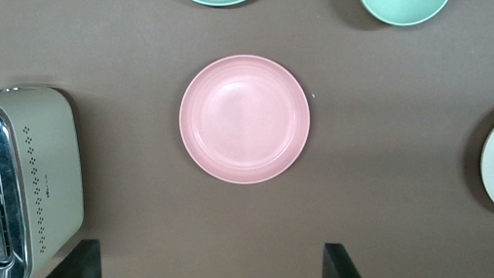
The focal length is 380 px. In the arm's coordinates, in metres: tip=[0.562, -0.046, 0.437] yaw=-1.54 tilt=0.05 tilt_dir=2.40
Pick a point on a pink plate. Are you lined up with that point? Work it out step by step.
Pink plate: at (245, 119)
Spot straight below the gripper: (238, 126)
Offset right in the image ≈ 0.010 m
Offset up in the image ≈ 0.012 m
Image right, in the arm's axes = (cos(yaw), sin(yaw)) = (cos(-1.54), sin(-1.54)) = (0.031, -1.000)
Image up, in the arm's axes = (-sin(yaw), cos(yaw)) = (1.000, 0.031)
Move = offset right × image right + offset up × image up = 0.010 × (0.031, -1.000) + 0.012 × (1.000, 0.031) = (0.012, -0.010) m
New position = tip + move = (0.562, -0.046) + (0.012, -0.010) = (0.574, -0.056) m
Length of the move = √(0.012² + (-0.010)²) = 0.016 m
Lined up (within 0.02 m)? 0.016 < 0.02, so yes
